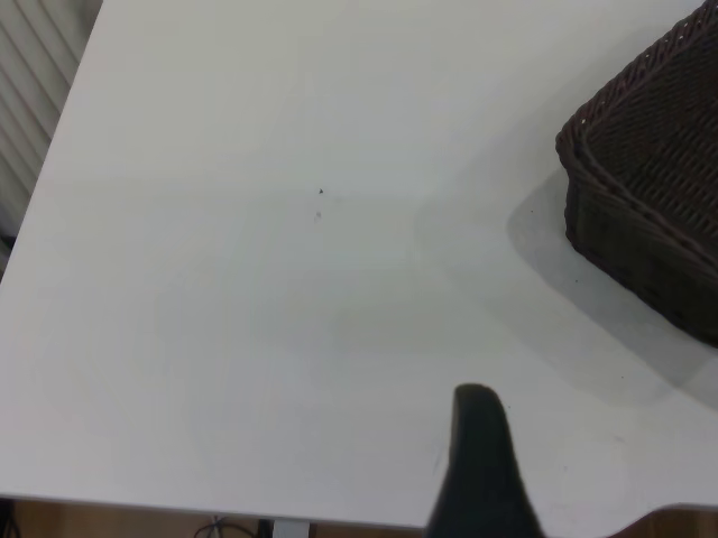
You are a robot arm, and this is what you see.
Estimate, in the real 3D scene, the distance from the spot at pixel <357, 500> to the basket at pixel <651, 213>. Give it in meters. 0.233
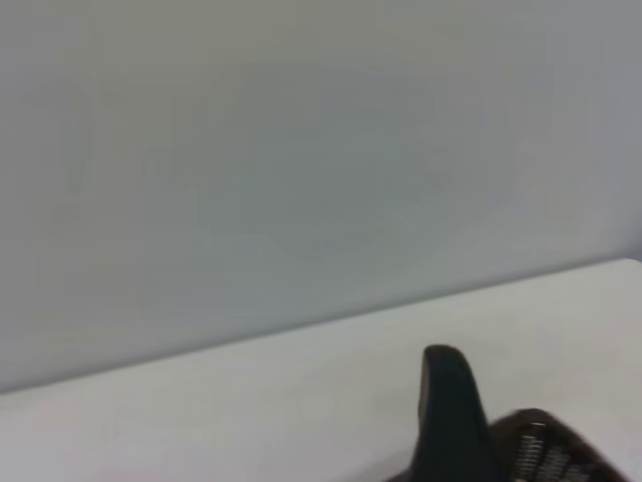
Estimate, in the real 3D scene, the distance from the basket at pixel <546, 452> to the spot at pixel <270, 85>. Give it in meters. 0.407
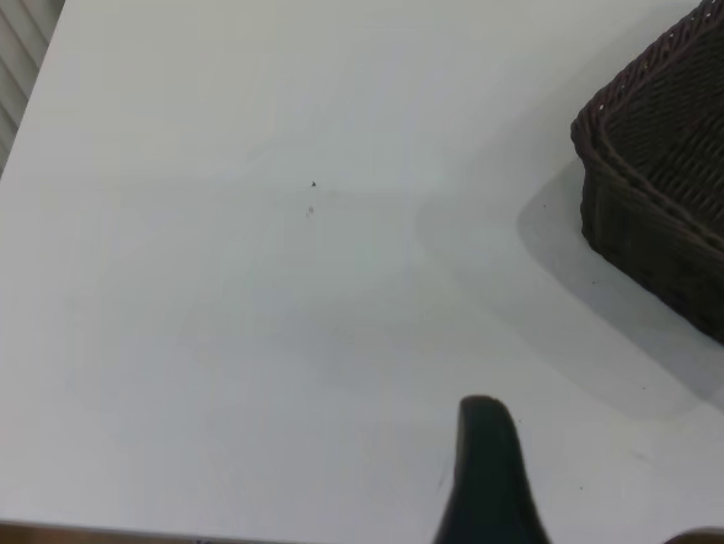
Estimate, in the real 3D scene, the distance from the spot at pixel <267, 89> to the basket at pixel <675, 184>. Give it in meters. 0.290
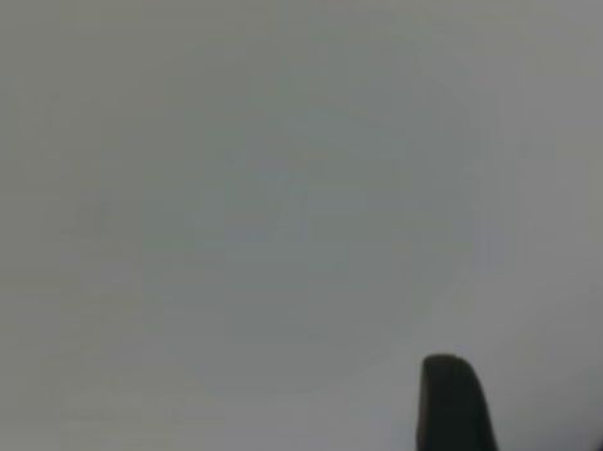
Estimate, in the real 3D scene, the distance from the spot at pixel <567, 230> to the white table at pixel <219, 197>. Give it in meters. 0.351
